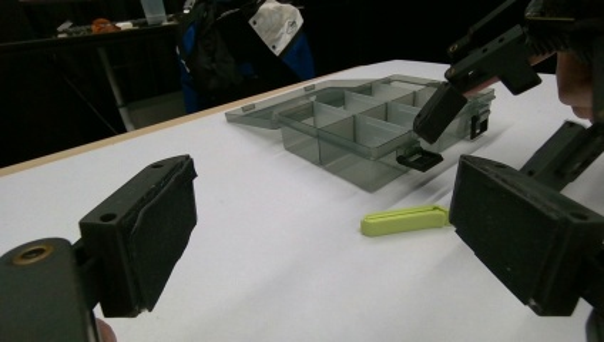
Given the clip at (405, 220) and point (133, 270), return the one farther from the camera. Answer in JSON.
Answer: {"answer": "clip at (405, 220)"}
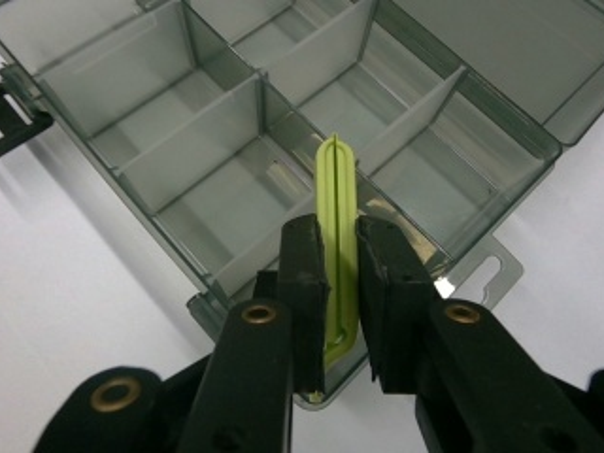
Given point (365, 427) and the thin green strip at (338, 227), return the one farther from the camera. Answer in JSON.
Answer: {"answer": "point (365, 427)"}
